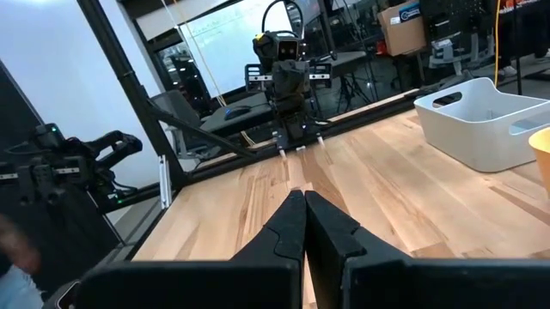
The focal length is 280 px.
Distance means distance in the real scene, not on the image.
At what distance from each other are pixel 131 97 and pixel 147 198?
0.298m

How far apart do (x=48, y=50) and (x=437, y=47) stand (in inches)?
128.81

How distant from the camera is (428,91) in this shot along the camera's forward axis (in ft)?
2.436

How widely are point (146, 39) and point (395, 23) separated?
296.2 cm

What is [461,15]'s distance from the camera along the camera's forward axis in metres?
2.034

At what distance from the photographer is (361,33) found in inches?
133.89

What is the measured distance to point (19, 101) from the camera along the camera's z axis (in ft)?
6.719

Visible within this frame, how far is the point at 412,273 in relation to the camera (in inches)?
1.37

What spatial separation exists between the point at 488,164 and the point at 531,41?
318.0 cm

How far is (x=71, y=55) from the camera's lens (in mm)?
2598

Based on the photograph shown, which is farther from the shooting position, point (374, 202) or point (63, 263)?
point (63, 263)

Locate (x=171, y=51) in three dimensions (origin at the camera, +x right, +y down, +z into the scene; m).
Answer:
(-1.396, -1.320, 3.528)

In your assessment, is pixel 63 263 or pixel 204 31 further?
pixel 204 31

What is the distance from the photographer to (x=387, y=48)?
240.4cm

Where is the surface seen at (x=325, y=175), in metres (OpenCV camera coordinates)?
(0.090, 0.043, 0.560)

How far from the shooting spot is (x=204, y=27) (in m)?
3.136

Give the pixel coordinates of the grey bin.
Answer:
(481, 120)

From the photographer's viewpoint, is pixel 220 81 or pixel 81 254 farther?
pixel 220 81
